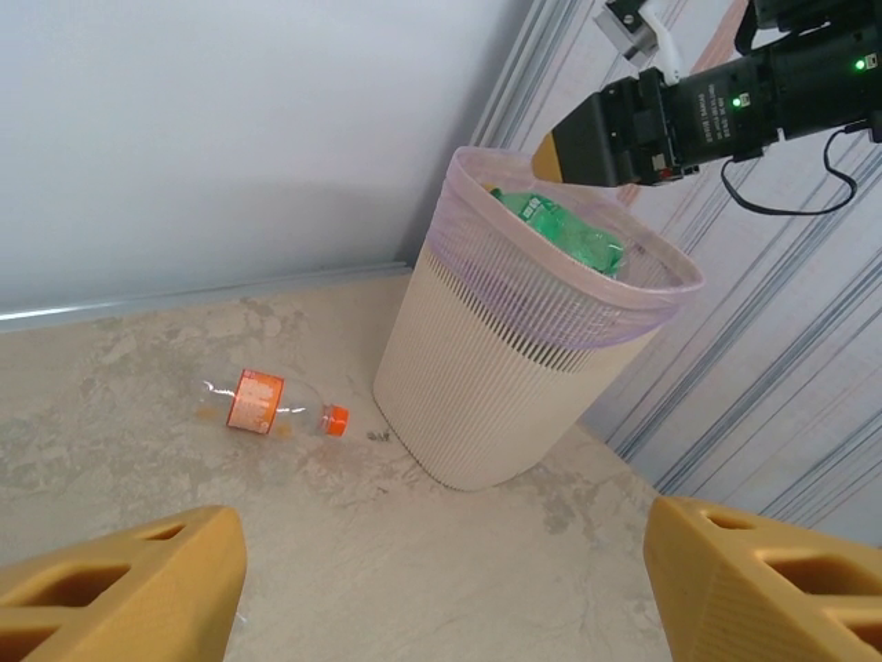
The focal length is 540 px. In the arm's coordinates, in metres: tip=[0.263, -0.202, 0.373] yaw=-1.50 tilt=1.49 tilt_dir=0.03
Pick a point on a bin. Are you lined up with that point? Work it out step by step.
Bin: pixel (510, 373)
Going straight down, the gripper lands: below the image
Error right in the image ≈ 0.143 m
Error up in the image ≈ 0.338 m
Image right, in the arm's axes = (cos(yaw), sin(yaw)) = (cos(-1.50), sin(-1.50)) = (0.071, -0.997)
Image up, in the arm's axes = (-sin(yaw), cos(yaw)) = (0.997, 0.071)
Move = error right × image right + error up × image up = 0.143 × (0.071, -0.997) + 0.338 × (0.997, 0.071) = (0.347, -0.119) m
Target = tip + move = (0.263, -0.202) + (0.347, -0.119) = (0.610, -0.321) m
Distance to move = √(0.347² + (-0.119)²) = 0.367 m
Lined up (within 0.02 m)? 0.367 ≥ 0.02, so no
